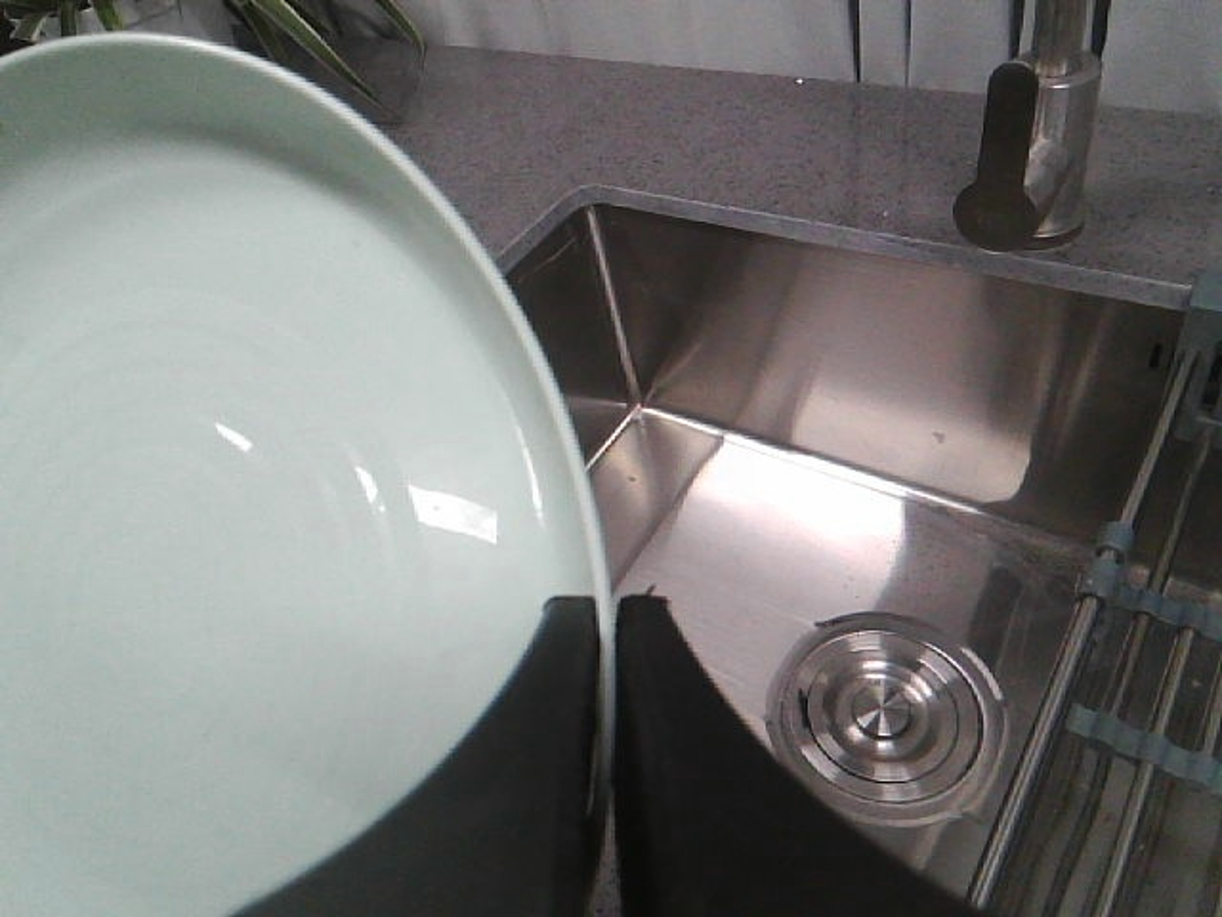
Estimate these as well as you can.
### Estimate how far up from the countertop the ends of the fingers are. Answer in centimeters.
I'd estimate 23 cm.

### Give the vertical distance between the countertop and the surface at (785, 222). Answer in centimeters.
Its height is 0 cm.

